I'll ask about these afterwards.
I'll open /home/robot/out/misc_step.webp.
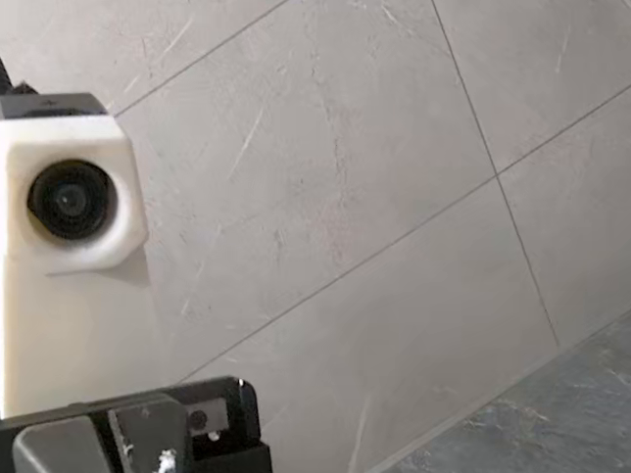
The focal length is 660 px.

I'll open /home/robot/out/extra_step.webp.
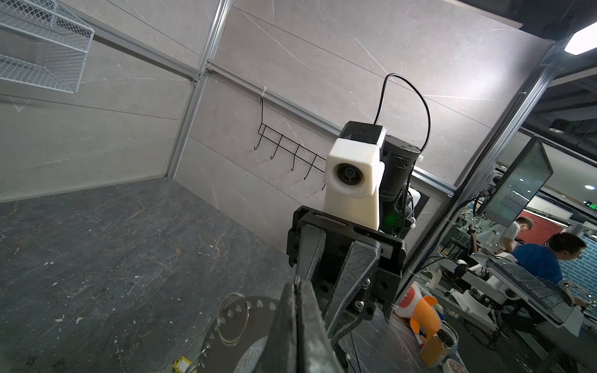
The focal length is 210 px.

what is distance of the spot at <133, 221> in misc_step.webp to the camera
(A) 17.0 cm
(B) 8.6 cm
A
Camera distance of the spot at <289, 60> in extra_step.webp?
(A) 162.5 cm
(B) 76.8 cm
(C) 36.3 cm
B
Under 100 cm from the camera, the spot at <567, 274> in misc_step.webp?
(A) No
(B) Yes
B
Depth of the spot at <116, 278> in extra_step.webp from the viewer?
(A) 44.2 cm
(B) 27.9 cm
A
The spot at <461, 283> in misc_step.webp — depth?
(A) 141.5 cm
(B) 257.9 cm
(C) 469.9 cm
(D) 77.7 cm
D
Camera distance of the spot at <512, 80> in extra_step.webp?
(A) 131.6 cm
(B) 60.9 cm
B
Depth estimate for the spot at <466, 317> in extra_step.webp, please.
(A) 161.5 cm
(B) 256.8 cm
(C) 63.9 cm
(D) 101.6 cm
D
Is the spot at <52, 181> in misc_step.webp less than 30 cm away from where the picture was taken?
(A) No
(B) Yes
B
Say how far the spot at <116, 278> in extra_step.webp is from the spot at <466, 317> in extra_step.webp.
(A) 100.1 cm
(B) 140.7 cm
B
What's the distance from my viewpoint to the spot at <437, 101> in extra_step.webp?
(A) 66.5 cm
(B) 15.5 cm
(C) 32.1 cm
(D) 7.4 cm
A
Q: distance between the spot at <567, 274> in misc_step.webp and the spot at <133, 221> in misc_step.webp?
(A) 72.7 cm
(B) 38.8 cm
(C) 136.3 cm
A
